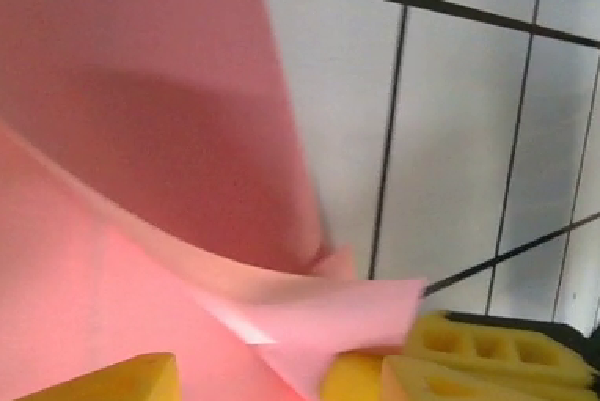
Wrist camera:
L/R of the paper located at [41, 181] w.r.t. gripper = left
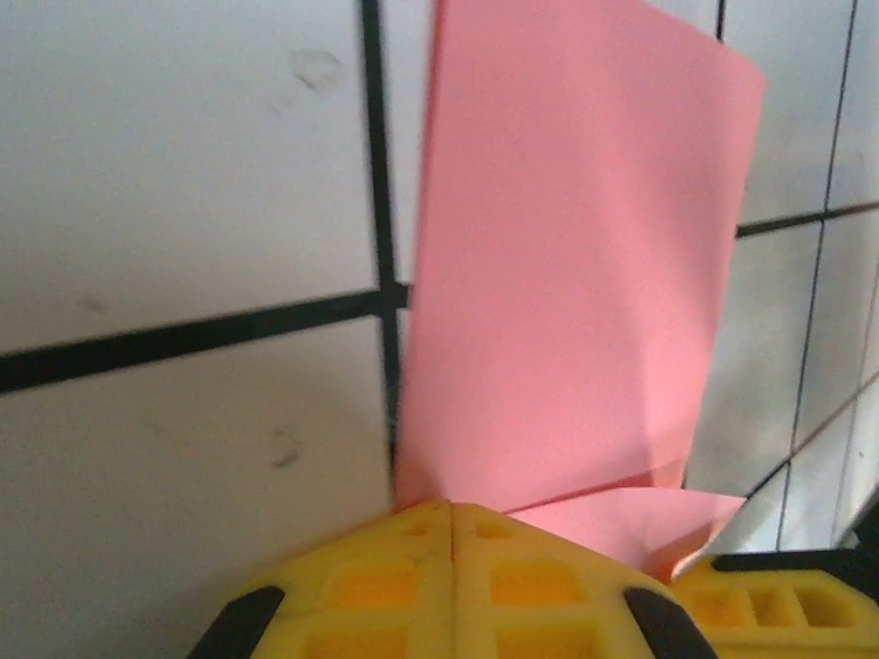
L/R of the thin pink-red paper located at [594, 122] w.r.t. gripper = right
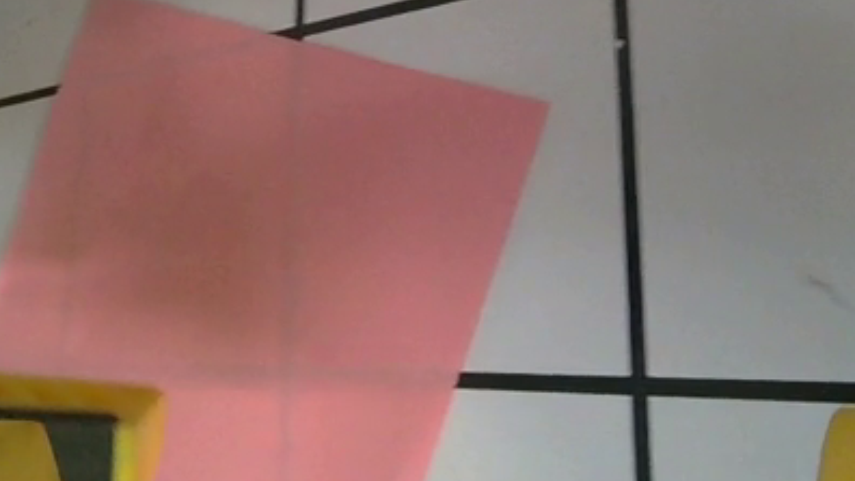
L/R of the pink paper located at [264, 225] w.r.t. gripper = left
